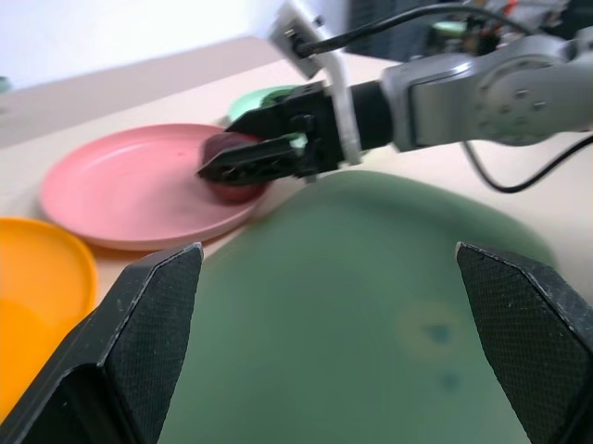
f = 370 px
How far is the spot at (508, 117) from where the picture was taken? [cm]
About 22.3 centimetres from the camera.
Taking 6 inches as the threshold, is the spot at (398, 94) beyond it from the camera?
Yep.
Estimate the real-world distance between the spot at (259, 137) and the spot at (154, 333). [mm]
My estimate is 226 millimetres.
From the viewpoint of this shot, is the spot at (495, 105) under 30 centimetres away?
Yep.
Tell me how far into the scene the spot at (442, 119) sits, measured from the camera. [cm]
Roughly 24.2 centimetres.
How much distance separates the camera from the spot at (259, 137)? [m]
Approximately 0.279 metres.
